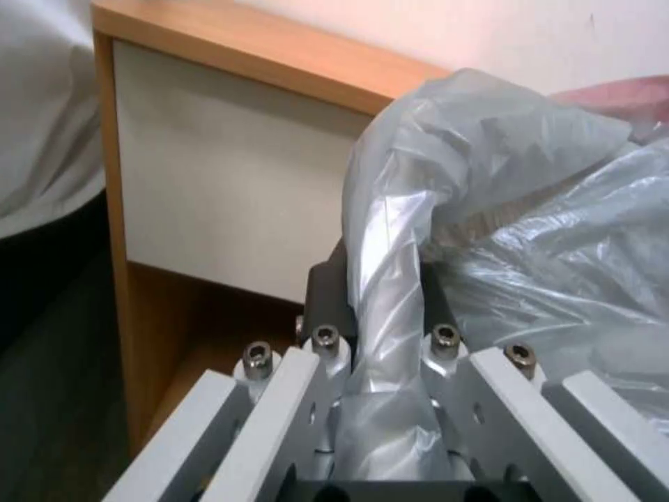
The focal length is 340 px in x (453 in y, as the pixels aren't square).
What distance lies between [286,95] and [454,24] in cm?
39.7

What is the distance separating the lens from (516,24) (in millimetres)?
530

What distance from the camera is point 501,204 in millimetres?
139

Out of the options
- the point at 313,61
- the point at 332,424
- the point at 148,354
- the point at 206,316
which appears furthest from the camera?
the point at 206,316

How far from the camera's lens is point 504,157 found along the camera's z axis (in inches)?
4.96

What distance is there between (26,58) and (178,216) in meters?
0.14

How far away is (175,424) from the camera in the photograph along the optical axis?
75 mm

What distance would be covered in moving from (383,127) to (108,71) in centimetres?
23.9

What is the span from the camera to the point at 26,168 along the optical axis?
278mm

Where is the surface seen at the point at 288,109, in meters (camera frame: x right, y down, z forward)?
(-0.035, -0.081, 0.260)

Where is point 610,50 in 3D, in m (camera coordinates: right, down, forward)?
(0.436, -0.238, 0.538)

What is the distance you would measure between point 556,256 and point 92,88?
1.315 ft

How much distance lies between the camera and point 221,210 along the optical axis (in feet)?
0.97

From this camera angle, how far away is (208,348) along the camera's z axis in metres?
0.55

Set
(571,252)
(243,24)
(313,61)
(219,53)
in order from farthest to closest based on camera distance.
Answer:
(243,24), (313,61), (219,53), (571,252)

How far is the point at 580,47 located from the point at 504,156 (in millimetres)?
568

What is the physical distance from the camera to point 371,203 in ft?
0.38

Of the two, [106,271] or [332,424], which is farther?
[106,271]

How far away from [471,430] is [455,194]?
6.2 cm

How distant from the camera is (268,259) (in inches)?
12.32

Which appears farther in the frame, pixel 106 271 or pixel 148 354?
pixel 106 271

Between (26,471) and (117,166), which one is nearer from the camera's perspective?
(117,166)

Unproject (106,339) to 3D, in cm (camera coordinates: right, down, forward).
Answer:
(-35.2, 10.1, 52.2)
